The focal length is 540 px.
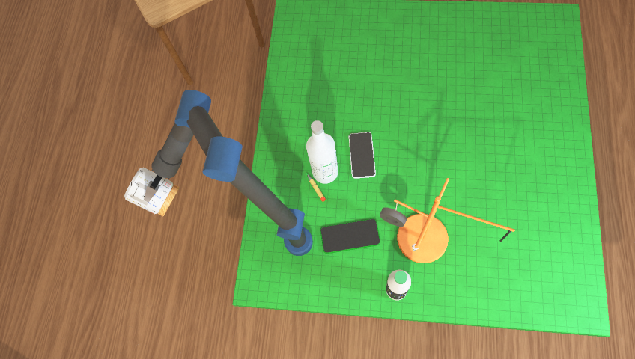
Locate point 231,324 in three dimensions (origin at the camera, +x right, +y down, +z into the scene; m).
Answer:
(-0.337, 0.564, 2.092)

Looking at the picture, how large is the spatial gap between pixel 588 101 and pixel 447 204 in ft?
3.90

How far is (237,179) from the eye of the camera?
1.02 meters

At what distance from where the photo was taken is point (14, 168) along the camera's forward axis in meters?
2.41

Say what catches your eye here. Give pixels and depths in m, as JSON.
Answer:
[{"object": "jar", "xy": [158, 198], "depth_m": 1.220}, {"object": "bottle", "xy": [397, 284], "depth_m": 1.297}, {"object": "phone", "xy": [362, 155], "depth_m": 1.587}]

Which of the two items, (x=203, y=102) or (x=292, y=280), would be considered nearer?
(x=203, y=102)

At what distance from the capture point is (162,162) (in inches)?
45.77

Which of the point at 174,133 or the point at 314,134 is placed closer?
the point at 174,133

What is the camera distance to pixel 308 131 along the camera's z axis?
1.64 m

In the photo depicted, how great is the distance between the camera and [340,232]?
1509 millimetres

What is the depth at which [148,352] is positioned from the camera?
6.820 feet

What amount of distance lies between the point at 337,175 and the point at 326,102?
0.25 metres

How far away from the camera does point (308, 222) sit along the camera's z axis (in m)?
1.53

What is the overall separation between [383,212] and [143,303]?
122.4 cm

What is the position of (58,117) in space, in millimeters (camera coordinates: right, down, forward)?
(-1198, -286, 2489)

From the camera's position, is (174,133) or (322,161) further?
(322,161)

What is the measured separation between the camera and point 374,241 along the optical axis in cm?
149.1

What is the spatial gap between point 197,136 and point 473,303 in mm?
857
